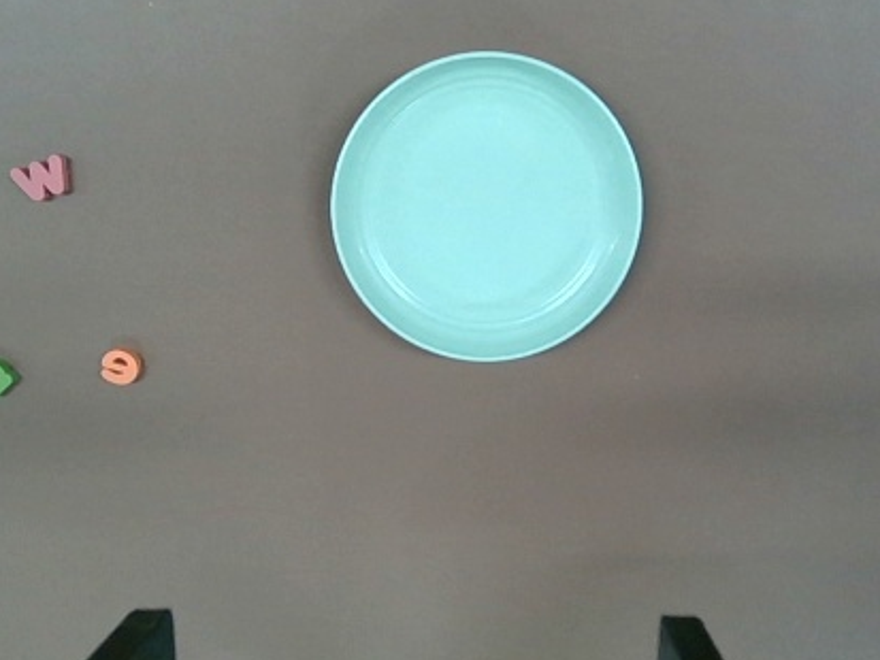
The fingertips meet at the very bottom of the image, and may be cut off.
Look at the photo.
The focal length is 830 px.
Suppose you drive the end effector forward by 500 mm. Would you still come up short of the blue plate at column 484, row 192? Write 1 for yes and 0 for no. 0
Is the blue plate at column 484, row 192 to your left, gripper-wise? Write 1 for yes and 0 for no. 0
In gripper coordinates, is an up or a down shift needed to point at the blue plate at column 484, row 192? up
